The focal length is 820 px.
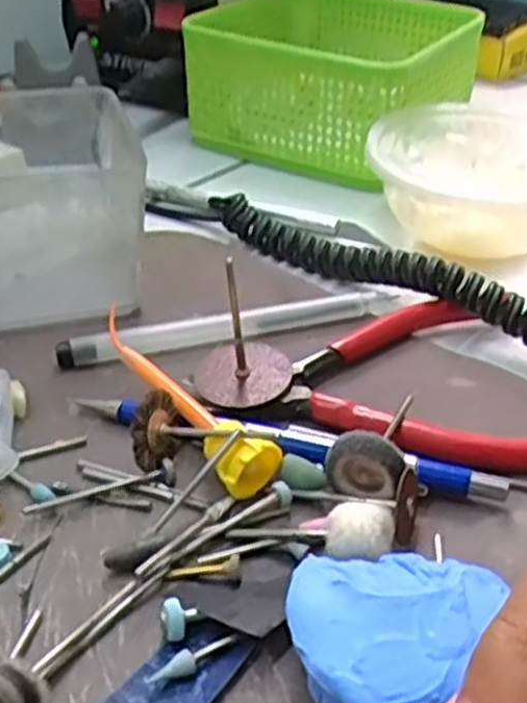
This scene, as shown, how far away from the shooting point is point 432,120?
38.5 cm

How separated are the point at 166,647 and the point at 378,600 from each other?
54 millimetres

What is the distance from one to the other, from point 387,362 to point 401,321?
1.6cm

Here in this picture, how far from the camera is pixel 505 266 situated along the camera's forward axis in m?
0.359

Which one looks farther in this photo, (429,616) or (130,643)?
(130,643)

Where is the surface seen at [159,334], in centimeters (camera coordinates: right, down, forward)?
(-3.7, -0.6, 30.1)

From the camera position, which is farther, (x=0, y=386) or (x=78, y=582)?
(x=0, y=386)

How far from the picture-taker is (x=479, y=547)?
0.229m

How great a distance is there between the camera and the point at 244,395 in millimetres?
268

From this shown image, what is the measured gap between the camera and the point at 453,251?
0.357 meters

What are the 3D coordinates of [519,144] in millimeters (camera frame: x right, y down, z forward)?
(121, -98, 383)

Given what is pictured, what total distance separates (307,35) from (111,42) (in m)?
0.120

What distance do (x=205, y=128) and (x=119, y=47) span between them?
8.6 centimetres

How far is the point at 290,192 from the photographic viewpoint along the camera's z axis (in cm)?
43.1

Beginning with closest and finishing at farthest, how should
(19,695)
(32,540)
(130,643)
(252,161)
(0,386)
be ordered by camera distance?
(19,695) → (130,643) → (32,540) → (0,386) → (252,161)

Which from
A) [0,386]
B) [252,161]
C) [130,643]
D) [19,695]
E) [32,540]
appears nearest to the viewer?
[19,695]

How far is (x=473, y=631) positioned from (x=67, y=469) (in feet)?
0.428

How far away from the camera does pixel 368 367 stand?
0.293 metres

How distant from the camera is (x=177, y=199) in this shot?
0.397 metres

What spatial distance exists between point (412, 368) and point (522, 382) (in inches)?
1.51

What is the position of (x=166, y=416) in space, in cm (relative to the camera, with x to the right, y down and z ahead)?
(-2.9, 1.9, 25.0)

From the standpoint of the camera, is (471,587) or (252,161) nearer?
(471,587)

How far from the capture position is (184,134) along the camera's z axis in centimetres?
46.1
